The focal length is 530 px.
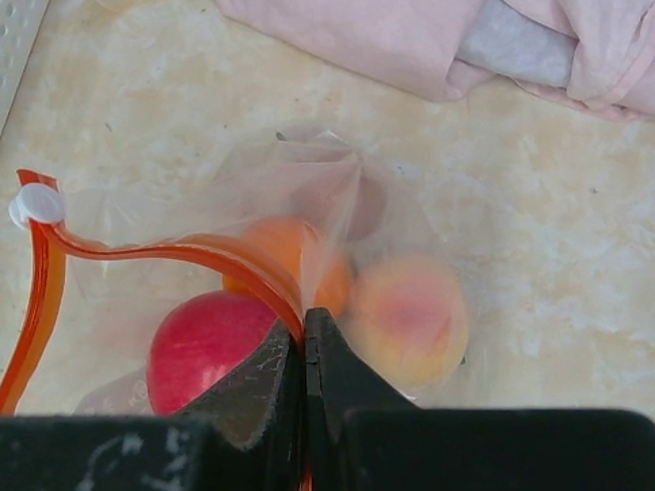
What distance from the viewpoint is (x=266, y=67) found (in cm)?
38.6

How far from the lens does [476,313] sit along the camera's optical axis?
370 millimetres

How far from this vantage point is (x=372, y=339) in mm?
299

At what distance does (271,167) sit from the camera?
372mm

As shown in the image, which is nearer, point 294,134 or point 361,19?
point 361,19

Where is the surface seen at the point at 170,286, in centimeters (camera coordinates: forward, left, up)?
(36.5, 10.8, -2.8)

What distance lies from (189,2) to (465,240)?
0.877ft

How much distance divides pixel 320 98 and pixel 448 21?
103mm

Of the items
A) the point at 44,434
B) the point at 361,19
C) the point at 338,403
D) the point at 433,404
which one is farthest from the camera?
the point at 433,404

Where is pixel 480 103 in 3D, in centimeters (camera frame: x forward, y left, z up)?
(38.8, -11.2, 10.3)

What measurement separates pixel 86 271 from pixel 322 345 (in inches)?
11.90

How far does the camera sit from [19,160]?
1.218ft

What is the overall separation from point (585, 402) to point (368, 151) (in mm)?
230

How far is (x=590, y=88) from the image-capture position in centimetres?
35.1

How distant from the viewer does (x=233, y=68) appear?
38.5 cm

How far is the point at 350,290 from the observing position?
316mm

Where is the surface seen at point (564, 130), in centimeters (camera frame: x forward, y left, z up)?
(38.8, -17.3, 8.4)

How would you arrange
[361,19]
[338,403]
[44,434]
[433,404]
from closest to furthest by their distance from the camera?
[44,434]
[338,403]
[361,19]
[433,404]

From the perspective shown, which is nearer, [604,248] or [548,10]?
[548,10]

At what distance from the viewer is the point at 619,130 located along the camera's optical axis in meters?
0.389

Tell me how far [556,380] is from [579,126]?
0.183 meters

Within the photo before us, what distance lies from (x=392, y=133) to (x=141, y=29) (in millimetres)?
200
